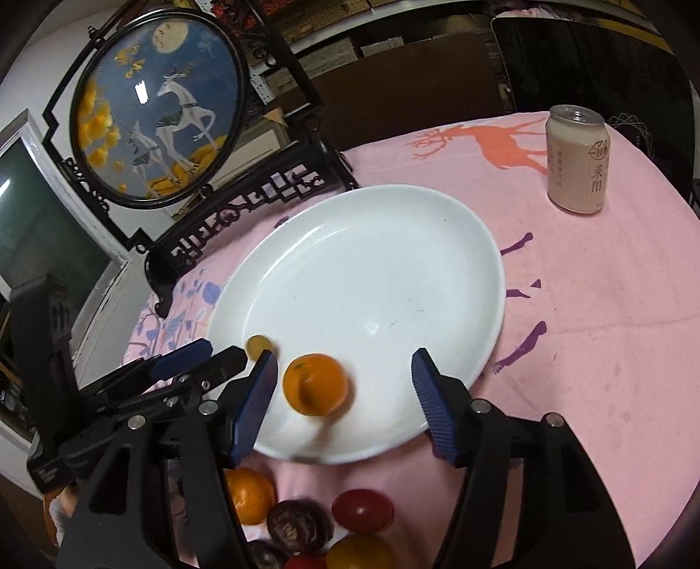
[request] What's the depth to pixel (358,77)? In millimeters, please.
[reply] 757 mm
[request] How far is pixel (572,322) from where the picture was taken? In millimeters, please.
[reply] 130 mm
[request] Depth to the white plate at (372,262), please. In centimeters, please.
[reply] 23.9 cm
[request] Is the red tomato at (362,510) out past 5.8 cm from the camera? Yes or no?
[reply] Yes
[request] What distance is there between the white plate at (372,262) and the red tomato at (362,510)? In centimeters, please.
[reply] 19.4 cm
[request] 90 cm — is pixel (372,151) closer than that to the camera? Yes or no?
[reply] Yes
